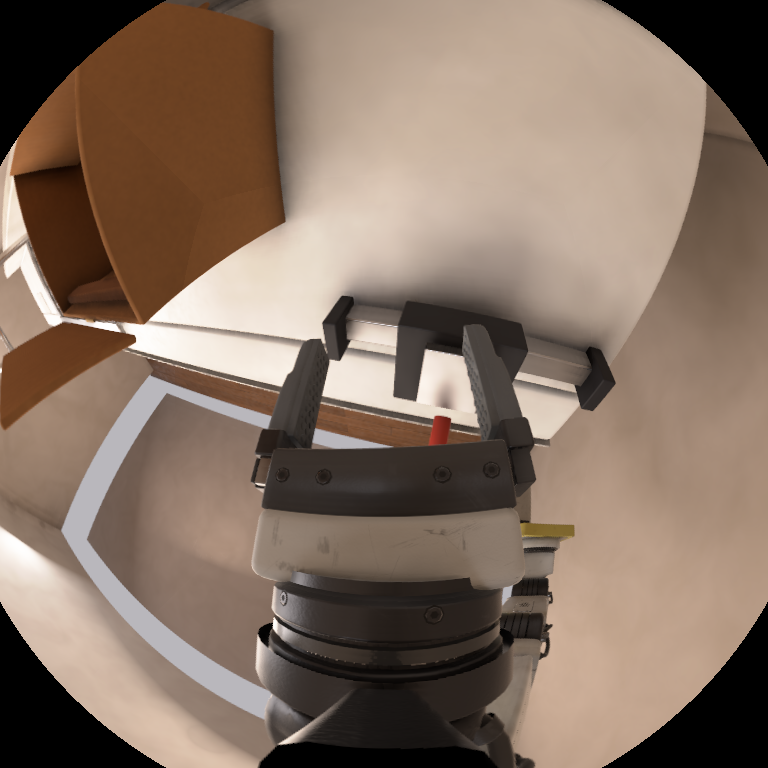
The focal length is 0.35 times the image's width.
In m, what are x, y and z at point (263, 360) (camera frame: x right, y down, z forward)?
(-0.197, -0.039, 0.405)

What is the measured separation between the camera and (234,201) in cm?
14.8

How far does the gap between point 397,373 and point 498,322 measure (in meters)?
0.104

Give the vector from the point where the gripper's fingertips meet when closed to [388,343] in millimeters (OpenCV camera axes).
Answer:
(0, -23, 150)

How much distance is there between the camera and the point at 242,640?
1.342 m

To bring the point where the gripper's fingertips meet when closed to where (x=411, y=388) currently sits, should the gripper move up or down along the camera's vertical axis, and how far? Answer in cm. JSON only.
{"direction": "down", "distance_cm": 2.4}

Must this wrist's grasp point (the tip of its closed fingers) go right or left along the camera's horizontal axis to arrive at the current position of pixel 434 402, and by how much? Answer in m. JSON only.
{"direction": "right", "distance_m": 0.044}

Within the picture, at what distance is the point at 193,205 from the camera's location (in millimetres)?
115

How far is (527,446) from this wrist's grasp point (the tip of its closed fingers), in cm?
7.9

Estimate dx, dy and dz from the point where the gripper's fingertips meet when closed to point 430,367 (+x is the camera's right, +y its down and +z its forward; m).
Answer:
(0.034, 0.006, 0.091)

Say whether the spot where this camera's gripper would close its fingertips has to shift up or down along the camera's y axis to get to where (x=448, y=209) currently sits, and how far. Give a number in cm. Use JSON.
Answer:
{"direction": "up", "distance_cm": 12.8}

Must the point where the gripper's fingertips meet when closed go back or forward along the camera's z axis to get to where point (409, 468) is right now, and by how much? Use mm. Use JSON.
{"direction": "back", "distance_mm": 62}

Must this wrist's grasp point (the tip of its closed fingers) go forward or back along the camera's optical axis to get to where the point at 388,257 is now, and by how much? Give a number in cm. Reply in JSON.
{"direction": "forward", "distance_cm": 10.7}

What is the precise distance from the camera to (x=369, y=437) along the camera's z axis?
2.389m

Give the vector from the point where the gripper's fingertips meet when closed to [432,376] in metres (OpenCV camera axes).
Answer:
(0.037, 0.013, 0.098)

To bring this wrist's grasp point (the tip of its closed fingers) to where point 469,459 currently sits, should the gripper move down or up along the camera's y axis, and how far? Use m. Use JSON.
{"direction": "down", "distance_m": 0.040}

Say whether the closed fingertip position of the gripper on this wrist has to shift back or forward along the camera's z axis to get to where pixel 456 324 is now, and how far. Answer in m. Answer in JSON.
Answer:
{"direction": "forward", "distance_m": 0.082}

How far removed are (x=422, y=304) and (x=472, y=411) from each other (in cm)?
11.2

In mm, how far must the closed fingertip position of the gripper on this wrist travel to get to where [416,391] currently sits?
139

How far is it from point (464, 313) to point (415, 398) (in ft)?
0.324
